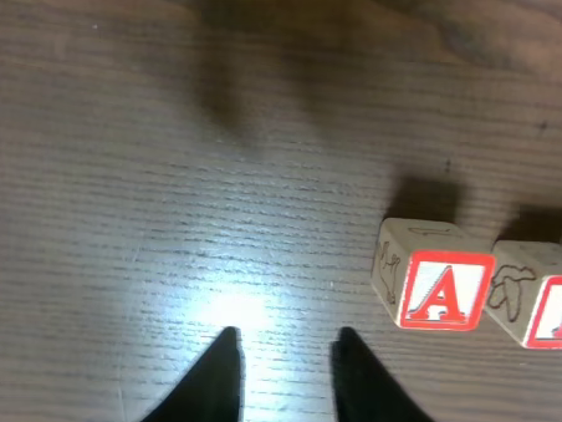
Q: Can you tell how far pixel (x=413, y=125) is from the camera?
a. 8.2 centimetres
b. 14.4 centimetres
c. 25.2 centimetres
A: b
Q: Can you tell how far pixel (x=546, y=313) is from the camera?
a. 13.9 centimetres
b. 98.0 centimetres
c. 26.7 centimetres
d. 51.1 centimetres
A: a
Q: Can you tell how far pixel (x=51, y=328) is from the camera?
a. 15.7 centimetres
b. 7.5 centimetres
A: a
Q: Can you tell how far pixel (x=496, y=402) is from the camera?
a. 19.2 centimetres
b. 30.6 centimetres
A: a
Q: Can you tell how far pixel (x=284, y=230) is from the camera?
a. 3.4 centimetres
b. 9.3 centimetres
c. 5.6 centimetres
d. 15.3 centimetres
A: d
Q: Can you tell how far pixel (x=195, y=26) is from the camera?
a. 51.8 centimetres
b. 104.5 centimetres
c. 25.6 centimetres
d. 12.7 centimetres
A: d
